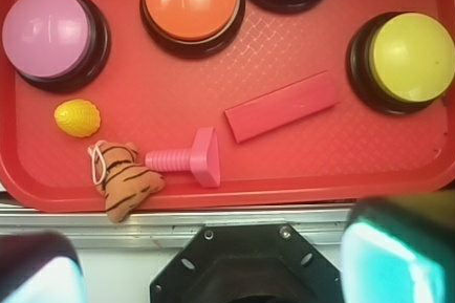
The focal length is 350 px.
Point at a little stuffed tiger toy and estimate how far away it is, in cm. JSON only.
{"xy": [125, 178], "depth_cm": 26.2}
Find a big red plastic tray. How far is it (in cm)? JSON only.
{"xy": [445, 141], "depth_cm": 29.8}
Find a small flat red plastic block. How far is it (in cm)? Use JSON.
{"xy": [282, 106], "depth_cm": 28.4}
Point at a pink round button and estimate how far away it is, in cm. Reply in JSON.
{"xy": [48, 34], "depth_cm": 26.7}
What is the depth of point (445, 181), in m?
0.28
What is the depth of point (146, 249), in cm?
28.9
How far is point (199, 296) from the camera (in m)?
0.23
